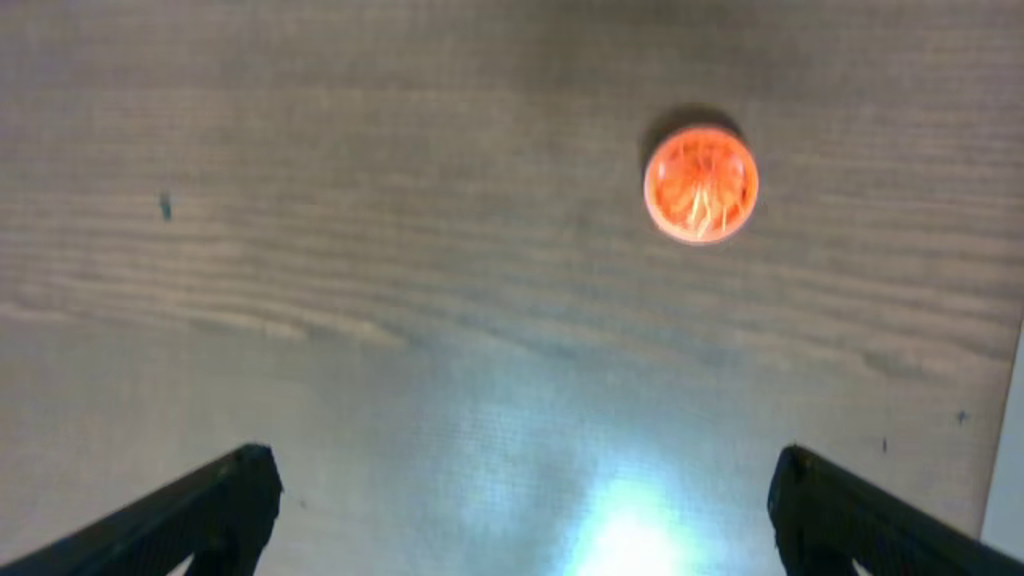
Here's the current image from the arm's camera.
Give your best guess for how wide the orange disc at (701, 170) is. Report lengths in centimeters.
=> Probably around 5.1 cm.
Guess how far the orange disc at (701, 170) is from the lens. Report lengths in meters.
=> 0.243 m from the camera.
